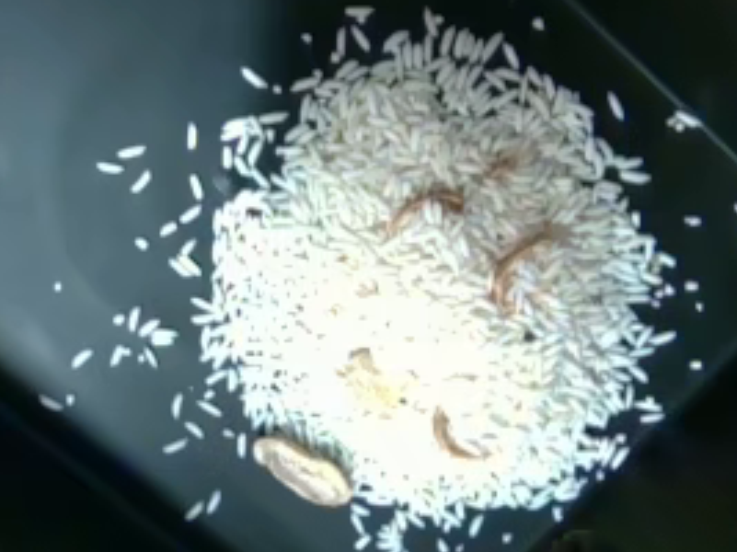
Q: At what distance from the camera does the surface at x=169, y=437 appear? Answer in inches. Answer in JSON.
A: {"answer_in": 8.9}
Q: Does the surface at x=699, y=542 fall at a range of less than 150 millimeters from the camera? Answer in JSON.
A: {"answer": false}
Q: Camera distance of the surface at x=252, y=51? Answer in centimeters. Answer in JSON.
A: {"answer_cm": 20.8}
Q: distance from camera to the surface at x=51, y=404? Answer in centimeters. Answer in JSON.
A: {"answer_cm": 22.0}
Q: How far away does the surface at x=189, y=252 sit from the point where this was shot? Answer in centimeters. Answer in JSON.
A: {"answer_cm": 21.6}
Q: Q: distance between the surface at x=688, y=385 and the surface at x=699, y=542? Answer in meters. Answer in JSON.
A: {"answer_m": 0.040}
